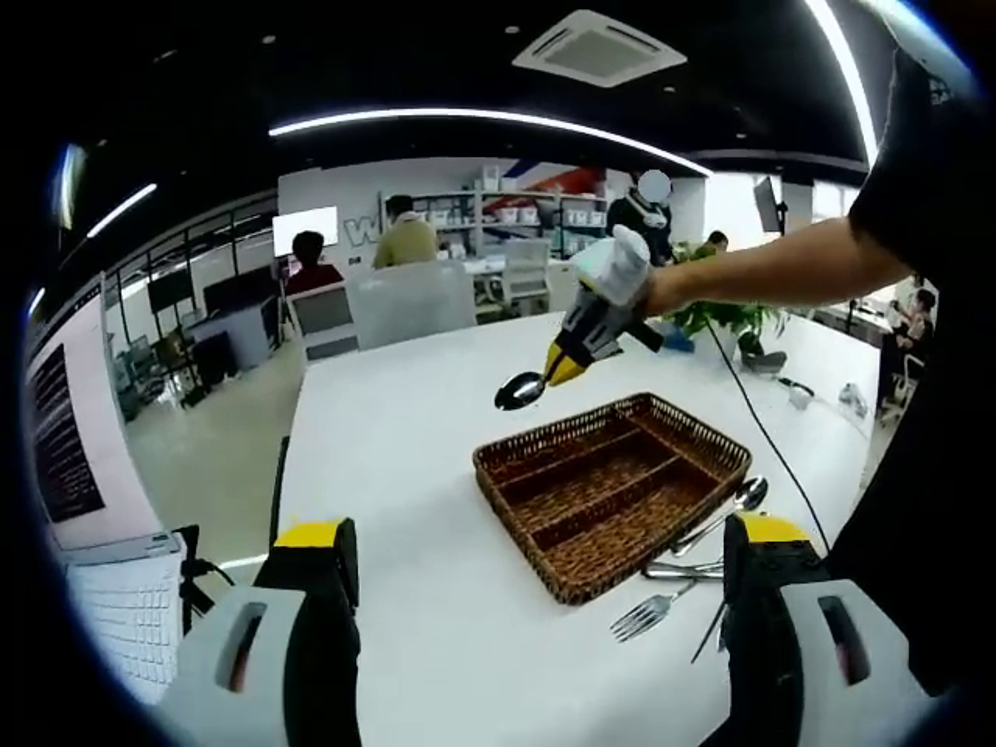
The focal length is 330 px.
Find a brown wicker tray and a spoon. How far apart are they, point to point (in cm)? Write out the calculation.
Brown wicker tray: at (634, 489), depth ≈ 39.4 cm
Spoon: at (523, 388), depth ≈ 39.8 cm
Offset in the image plane ≈ 19.4 cm
Depth offset = 39.8 - 39.4 = 0.4 cm
Total distance = √(offset in the image plane² + depth offset²) = √(19.4² + 0.4²) = 19.4 cm
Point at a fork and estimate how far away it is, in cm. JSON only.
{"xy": [651, 610], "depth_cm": 26.1}
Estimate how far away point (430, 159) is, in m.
3.724
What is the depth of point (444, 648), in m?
0.229
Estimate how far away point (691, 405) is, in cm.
63.0
